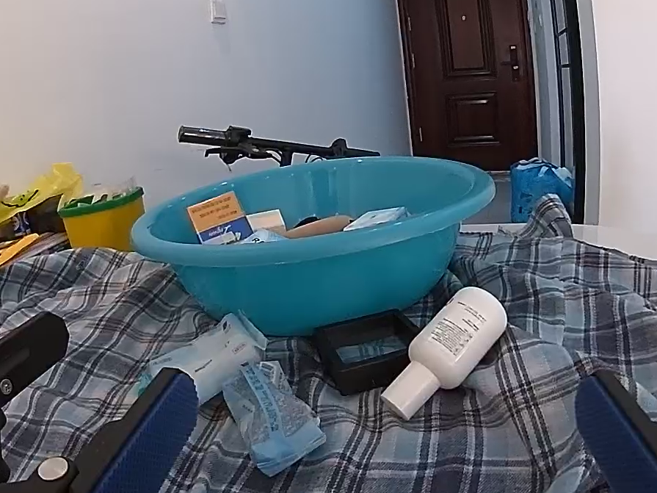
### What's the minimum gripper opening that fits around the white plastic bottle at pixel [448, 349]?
about 3.8cm

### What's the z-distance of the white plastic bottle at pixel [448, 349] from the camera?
about 25.0cm

